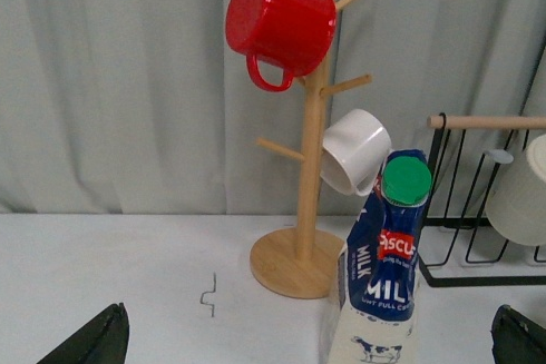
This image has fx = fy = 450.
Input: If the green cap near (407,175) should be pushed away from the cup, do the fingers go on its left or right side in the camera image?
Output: Left.
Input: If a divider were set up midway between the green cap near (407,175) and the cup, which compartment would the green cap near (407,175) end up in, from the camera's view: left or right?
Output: Right.
